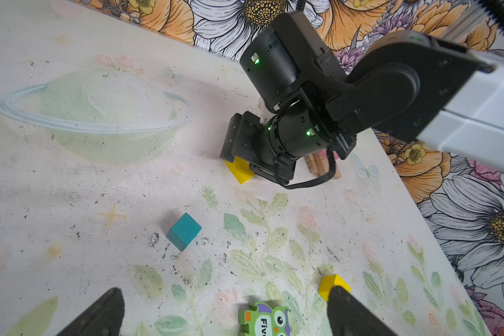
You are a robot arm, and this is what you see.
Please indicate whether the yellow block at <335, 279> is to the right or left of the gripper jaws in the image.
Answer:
right
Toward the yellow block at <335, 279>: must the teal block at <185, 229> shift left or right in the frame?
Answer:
right
